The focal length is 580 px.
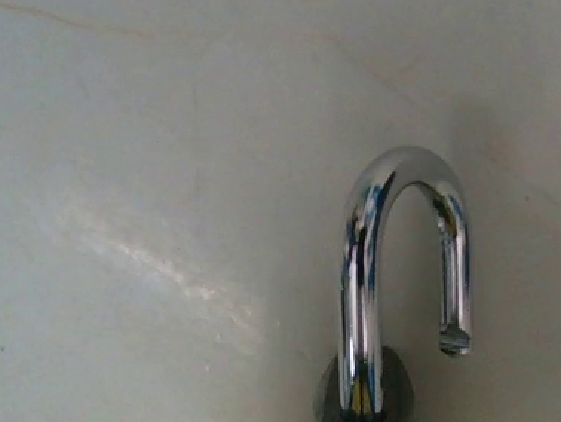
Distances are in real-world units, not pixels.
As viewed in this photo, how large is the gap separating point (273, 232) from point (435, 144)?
0.028 m

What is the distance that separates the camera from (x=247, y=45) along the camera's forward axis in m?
0.084

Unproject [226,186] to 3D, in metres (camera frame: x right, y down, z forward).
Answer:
(-0.008, -0.004, 0.090)

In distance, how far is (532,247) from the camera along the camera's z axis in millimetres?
81

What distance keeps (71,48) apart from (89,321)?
43 millimetres

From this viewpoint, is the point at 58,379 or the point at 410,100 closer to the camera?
the point at 410,100

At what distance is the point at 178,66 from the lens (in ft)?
0.285

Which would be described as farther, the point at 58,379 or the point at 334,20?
the point at 58,379

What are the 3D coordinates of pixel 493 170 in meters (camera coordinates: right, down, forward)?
(0.030, -0.006, 0.080)

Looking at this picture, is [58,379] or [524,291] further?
[58,379]

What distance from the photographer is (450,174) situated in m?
0.079

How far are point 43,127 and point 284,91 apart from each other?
1.49 inches

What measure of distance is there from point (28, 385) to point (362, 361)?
66 millimetres

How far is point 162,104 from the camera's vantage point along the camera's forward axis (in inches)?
3.50

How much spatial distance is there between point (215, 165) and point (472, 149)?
0.124 ft

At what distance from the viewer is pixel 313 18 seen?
8.1cm

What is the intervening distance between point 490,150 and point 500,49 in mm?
14

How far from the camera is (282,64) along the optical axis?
0.274ft

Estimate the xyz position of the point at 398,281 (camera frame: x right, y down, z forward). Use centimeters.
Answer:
(1.8, 1.1, 8.7)

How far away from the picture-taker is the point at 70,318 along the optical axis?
0.102m

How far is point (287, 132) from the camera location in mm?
86
